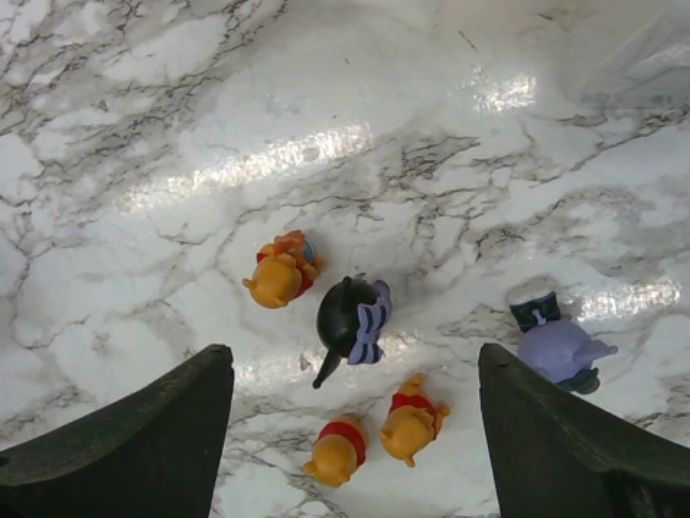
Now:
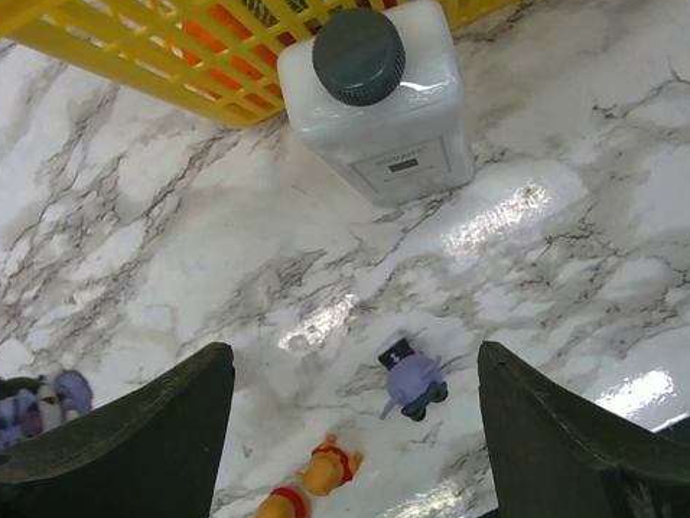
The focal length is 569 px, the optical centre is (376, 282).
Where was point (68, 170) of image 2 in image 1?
out of view
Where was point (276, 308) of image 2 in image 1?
[388, 199]
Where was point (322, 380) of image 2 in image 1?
[424, 308]
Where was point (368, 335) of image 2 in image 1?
[502, 270]
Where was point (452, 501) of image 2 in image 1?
hidden
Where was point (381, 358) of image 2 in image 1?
[515, 308]
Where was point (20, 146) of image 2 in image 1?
out of view
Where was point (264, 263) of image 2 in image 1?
[388, 133]
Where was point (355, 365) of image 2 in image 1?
[473, 303]
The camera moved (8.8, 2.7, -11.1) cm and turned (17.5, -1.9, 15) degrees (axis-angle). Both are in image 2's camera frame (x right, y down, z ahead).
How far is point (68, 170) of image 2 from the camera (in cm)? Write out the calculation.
Match in image 1: out of view, so can't triangulate
Depth ≈ 44.8 cm
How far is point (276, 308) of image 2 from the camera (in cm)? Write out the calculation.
Match in image 1: (388, 199)
Lens distortion: small
Without the rotation = (388, 199) rotated by (-17.5, 1.9, -15) degrees = (408, 369)
Disparity in x = 408 - 276 = 132 px
Pixels from centre = 408 - 376 = 32 px
Depth = (focal length · move right - pixels from centre · move ahead) / disparity = (569 · 8.8 - 32 · (-11.1)) / 132 = (5007.2 - (-355.2)) / 132 = 5362.4 / 132 = 40.6 cm
